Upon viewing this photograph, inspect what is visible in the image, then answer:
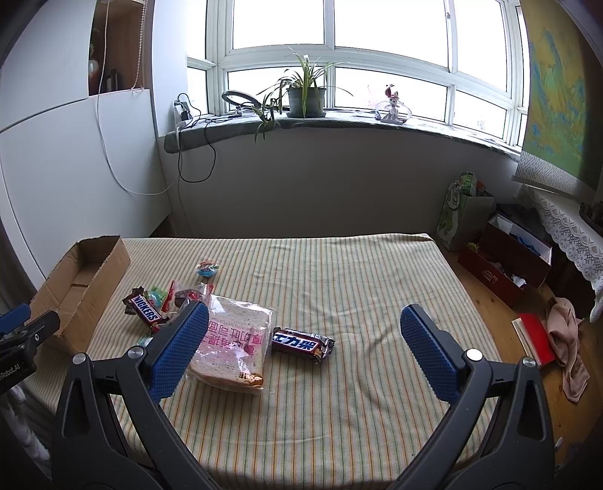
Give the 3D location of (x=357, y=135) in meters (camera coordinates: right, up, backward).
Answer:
(0.179, 0.334, -0.693)

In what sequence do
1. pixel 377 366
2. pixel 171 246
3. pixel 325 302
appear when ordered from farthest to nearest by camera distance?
pixel 171 246
pixel 325 302
pixel 377 366

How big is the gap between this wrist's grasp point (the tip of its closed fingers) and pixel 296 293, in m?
0.216

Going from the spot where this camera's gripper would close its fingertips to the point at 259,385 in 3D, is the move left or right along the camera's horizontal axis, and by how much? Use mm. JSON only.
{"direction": "left", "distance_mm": 44}

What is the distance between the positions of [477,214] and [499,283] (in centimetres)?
29.2

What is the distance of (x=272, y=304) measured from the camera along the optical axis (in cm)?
32.1

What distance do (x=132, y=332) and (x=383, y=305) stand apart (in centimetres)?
37.5

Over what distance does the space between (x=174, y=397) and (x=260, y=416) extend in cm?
10.4

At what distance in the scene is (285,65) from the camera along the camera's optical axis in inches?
45.13

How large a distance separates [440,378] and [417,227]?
913mm

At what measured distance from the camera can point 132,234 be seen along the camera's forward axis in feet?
1.990

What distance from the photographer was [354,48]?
3.536 feet

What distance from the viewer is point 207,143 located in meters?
0.709

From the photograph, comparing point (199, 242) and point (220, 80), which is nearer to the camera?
point (199, 242)

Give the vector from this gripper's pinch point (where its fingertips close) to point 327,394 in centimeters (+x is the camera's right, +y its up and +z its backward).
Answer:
(2.5, -13.1, -7.7)

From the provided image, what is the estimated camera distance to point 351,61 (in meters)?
1.103

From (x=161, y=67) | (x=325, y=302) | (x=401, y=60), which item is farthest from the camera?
(x=401, y=60)

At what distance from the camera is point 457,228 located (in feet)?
2.433

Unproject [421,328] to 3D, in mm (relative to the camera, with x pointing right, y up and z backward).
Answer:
(49, -37, -81)

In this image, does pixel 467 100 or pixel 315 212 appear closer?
pixel 315 212

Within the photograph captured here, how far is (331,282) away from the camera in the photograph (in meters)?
0.356

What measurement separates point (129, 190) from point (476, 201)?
1.215 m

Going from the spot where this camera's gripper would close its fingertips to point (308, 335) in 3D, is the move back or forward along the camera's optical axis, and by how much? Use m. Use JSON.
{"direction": "forward", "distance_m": 0.126}

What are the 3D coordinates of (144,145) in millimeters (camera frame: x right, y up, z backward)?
(-554, 324, -625)

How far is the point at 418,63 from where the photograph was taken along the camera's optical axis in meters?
1.062

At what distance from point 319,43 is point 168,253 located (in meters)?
1.442
